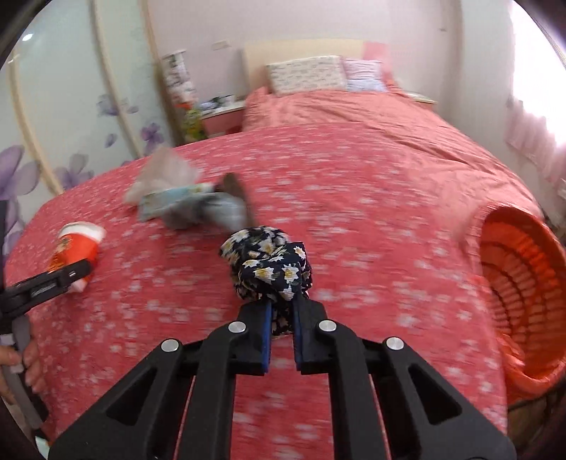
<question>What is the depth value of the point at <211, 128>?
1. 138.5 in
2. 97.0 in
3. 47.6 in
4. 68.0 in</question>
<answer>4</answer>
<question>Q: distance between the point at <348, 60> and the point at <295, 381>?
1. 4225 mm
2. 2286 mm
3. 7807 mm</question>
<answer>2</answer>
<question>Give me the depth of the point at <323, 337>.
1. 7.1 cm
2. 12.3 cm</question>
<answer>1</answer>
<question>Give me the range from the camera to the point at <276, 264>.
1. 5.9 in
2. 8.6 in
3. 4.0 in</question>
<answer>3</answer>
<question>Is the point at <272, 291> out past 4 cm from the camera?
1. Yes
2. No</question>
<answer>1</answer>
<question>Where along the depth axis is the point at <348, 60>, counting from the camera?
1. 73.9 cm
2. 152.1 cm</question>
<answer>2</answer>
